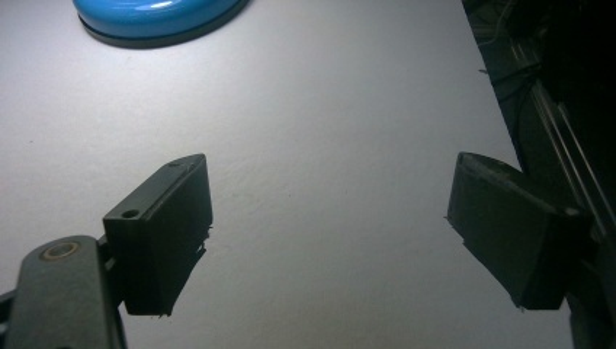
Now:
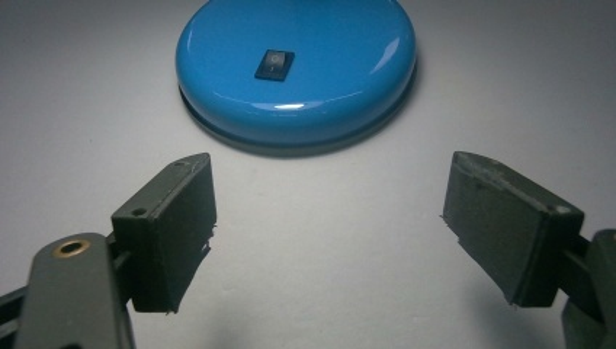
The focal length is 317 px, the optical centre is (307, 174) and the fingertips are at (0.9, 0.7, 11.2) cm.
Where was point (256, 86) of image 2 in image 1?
out of view
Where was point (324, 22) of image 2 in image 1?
out of view
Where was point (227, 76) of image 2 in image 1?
out of view
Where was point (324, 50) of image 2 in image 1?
out of view
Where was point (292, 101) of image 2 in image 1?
[162, 2]
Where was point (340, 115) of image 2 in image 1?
[195, 9]
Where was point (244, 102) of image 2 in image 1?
[129, 7]
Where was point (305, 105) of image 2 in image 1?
[173, 2]
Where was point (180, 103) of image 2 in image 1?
[80, 25]
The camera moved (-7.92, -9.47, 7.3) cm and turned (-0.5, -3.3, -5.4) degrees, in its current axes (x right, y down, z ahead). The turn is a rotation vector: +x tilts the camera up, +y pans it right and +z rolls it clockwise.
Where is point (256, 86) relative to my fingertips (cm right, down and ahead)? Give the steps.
In image 1: out of view, so can't triangulate
Depth ≈ 15.7 cm
Right of the camera = (x − centre x) × depth ÷ focal length = (256 − 307) × 15.7 ÷ 317 = -2.5 cm
Down from the camera = (y − centre y) × depth ÷ focal length = (86 − 174) × 15.7 ÷ 317 = -4.4 cm
From the fingertips = (right, down, depth) − fingertips = (-2.5, -4.4, 15.7) − (0.9, 0.7, 11.2) = (-3.4, -5.1, 4.5) cm
Between the fingers? no
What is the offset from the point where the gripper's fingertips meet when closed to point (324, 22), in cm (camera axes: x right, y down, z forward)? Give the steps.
In image 1: out of view, so can't triangulate
Depth ≈ 17.9 cm
Right of the camera = (x − centre x) × depth ÷ focal length = (324 − 307) × 17.9 ÷ 317 = 1.0 cm
Down from the camera = (y − centre y) × depth ÷ focal length = (22 − 174) × 17.9 ÷ 317 = -8.6 cm
From the fingertips = (right, down, depth) − fingertips = (1.0, -8.6, 17.9) − (0.9, 0.7, 11.2) = (0.1, -9.3, 6.7) cm
Between the fingers? no
